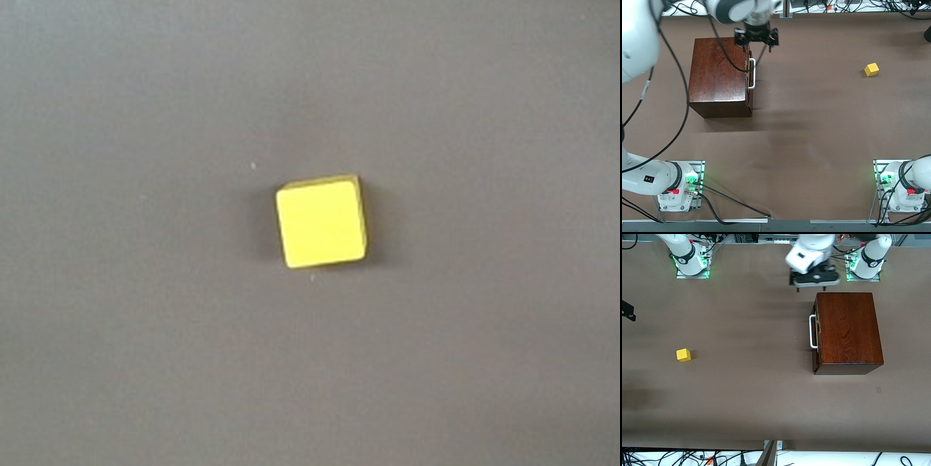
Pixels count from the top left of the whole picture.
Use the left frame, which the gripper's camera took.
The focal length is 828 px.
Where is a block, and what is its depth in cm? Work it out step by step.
Location: (324, 225)
Endpoints: (317, 178), (327, 267)
Apparent size = √((327 - 317)² + (267 - 178)²) = 90 px
Actual size ≈ 5.6 cm
Distance from the camera = focal length · actual size / apparent size = 828 · 5.6 / 90 = 51.5 cm
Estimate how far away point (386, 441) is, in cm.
58.5
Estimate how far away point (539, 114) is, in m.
0.547
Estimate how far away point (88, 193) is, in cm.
56.1
